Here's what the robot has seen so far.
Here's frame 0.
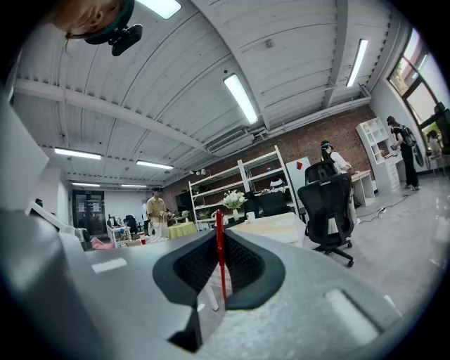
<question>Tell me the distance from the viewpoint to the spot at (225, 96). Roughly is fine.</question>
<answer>The camera is 1.7 m from the spot at (225, 96).</answer>
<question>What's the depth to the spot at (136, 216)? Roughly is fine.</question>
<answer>4.4 m from the camera.</answer>
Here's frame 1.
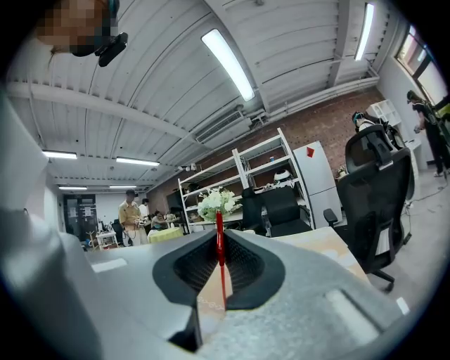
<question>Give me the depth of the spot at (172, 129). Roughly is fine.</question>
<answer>2.1 m, roughly.</answer>
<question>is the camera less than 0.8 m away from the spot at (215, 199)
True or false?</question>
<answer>true</answer>
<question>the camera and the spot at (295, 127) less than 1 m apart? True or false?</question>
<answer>false</answer>
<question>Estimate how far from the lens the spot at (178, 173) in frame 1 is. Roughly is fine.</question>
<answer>Its depth is about 3.9 m.</answer>
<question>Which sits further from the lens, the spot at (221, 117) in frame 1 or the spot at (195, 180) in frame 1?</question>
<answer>The spot at (195, 180) in frame 1 is the more distant one.</answer>
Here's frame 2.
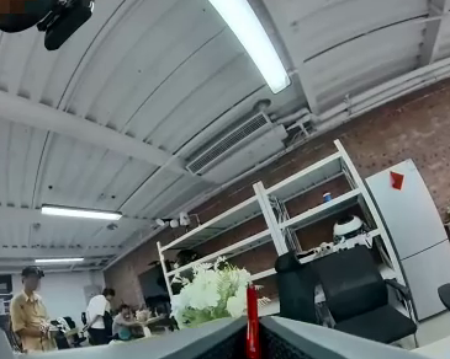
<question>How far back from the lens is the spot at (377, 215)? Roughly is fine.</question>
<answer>It's roughly 1.3 m from the lens.</answer>
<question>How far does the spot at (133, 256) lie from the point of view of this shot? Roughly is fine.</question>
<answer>Its depth is about 4.2 m.</answer>
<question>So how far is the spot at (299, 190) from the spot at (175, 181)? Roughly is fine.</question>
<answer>Looks like 2.0 m.</answer>
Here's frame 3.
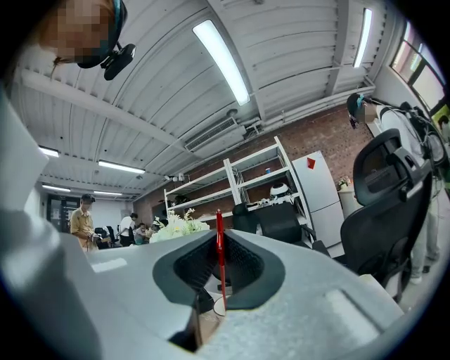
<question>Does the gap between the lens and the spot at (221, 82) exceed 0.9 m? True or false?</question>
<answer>true</answer>
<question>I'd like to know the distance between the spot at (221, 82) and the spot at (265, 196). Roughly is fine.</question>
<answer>Around 2.2 m.</answer>
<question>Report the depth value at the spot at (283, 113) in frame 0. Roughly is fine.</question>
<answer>Depth: 2.4 m.</answer>
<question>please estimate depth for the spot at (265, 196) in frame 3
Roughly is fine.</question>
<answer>It's roughly 2.1 m from the lens.</answer>
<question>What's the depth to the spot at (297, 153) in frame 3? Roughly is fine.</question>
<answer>2.0 m from the camera.</answer>
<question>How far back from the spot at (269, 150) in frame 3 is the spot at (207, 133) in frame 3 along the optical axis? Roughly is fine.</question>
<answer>0.4 m.</answer>
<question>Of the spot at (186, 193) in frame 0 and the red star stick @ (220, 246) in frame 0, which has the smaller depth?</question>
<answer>The closer one is the red star stick @ (220, 246) in frame 0.</answer>
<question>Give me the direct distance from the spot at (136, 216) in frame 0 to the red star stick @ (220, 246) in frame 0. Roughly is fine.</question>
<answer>Estimated: 6.5 m.</answer>
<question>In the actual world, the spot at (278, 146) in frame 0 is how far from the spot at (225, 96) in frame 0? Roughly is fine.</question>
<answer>Just about 2.0 m.</answer>
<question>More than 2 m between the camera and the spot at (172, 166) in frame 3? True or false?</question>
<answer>true</answer>
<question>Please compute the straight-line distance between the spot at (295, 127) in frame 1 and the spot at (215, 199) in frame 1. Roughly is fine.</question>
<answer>About 2.7 m.</answer>
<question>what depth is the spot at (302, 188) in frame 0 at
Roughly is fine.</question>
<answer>0.8 m or so.</answer>
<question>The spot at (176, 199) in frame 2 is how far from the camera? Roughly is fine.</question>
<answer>Looks like 3.7 m.</answer>
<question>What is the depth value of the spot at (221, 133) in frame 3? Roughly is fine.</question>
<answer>Approximately 2.2 m.</answer>
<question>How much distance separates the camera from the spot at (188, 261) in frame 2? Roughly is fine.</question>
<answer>Estimated at 2.6 m.</answer>
